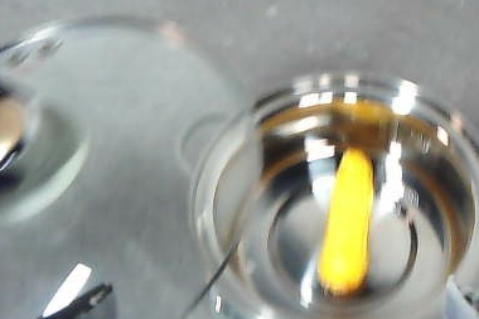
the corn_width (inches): 1.5
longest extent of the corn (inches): 5.0
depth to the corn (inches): 18.6
